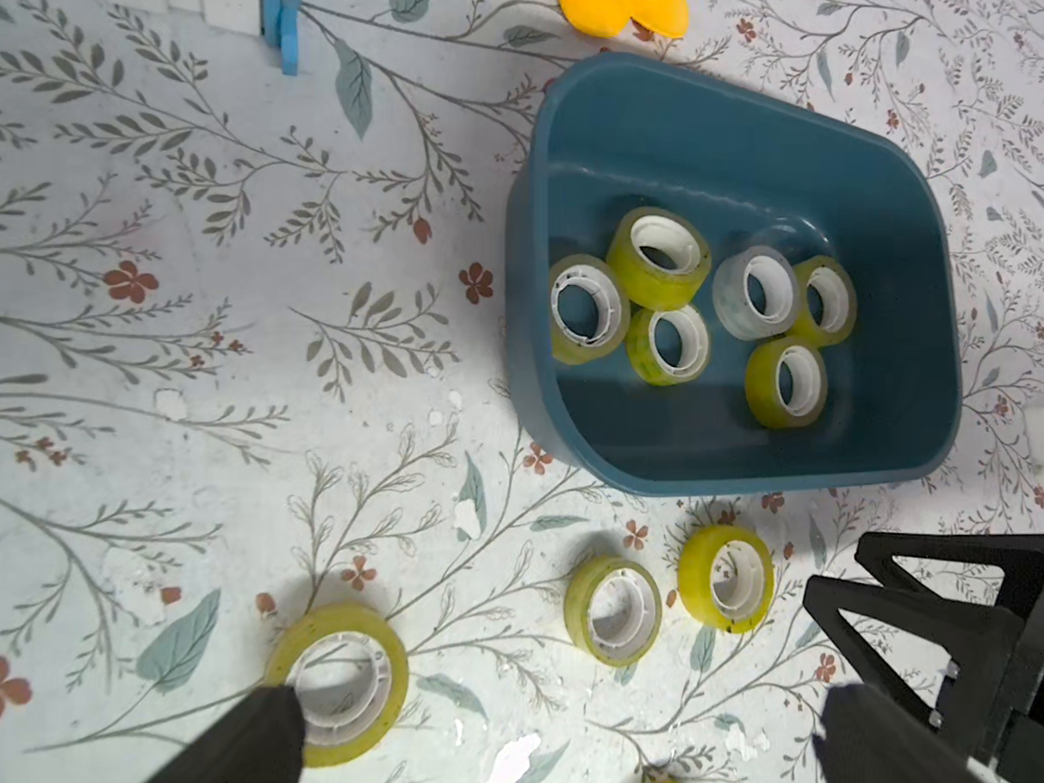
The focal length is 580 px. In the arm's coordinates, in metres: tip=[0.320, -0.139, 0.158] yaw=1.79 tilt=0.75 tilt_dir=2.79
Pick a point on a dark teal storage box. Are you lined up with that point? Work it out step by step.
Dark teal storage box: pixel (649, 133)
Spot straight below the gripper: (403, 572)
Gap right in the image ≈ 0.103 m
Gap up in the image ≈ 0.190 m
Image right, in the arm's axes = (cos(yaw), sin(yaw)) = (cos(1.79), sin(1.79)) = (-0.217, 0.976)
Image up, in the arm's axes = (-sin(yaw), cos(yaw)) = (-0.976, -0.217)
Move = gap right × image right + gap up × image up = 0.103 × (-0.217, 0.976) + 0.190 × (-0.976, -0.217) = (-0.208, 0.059) m
Goal = tip + move = (0.320, -0.139) + (-0.208, 0.059) = (0.112, -0.080) m
Length of the move = √((-0.208)² + 0.059²) = 0.216 m
Lined up (within 0.02 m)? 0.216 ≥ 0.02, so no
